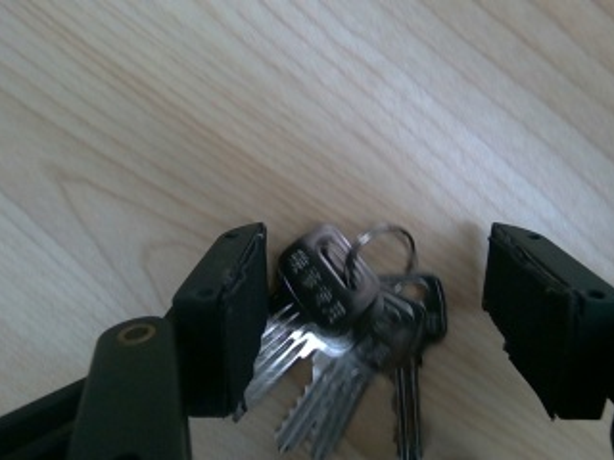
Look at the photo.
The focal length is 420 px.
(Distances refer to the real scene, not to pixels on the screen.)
Q: Estimate the distance that separates the point at (467, 437) and the point at (62, 33).
A: 6.0 inches
Q: Estimate the distance that separates the point at (37, 213) and the point at (373, 39).
A: 3.9 inches
Q: Estimate the distance that separates the point at (250, 253) and the point at (430, 257).
A: 2.0 inches
